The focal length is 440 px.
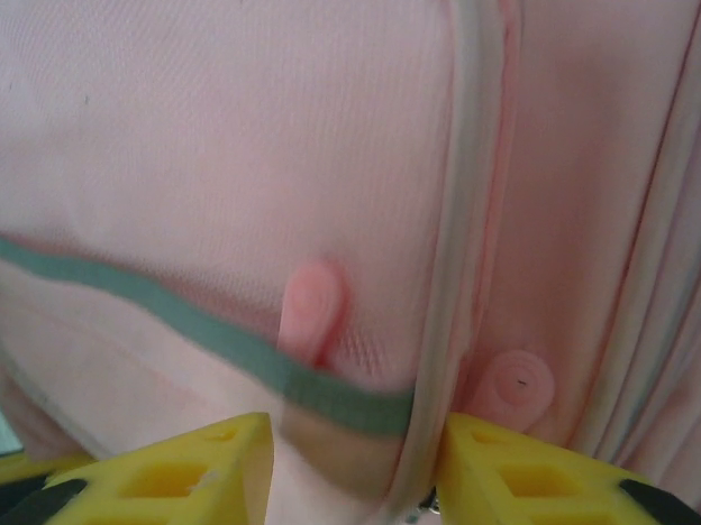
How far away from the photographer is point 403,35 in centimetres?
7.9

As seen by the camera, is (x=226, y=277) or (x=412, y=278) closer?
(x=412, y=278)

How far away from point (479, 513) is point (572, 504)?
0.013 m

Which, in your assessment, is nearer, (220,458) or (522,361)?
(220,458)

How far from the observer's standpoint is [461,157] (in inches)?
2.98

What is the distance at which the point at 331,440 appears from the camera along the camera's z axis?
96 mm

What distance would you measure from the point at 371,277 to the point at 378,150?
24 mm

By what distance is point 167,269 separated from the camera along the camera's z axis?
120mm

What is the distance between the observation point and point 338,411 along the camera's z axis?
9.4 cm

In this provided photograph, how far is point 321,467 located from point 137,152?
3.67 inches

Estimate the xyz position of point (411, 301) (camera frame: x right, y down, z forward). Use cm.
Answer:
(1.2, 0.7, 8.4)

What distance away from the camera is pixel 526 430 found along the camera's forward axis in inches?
3.60

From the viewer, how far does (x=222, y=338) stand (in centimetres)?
11.1

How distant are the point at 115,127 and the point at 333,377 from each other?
0.297 ft

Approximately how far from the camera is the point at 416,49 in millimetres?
78

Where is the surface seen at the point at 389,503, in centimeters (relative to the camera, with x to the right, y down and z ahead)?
(0.8, 5.1, 9.3)

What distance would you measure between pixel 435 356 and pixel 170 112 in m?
0.086

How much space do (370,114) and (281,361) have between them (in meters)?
0.056

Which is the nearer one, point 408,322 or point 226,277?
point 408,322

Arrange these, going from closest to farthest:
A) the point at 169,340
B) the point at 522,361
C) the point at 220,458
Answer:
the point at 220,458 → the point at 522,361 → the point at 169,340

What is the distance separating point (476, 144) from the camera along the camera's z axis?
0.076 meters

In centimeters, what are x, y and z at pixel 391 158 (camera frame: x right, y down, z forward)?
(0.8, -1.9, 8.2)

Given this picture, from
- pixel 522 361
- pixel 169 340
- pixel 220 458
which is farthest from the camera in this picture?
pixel 169 340
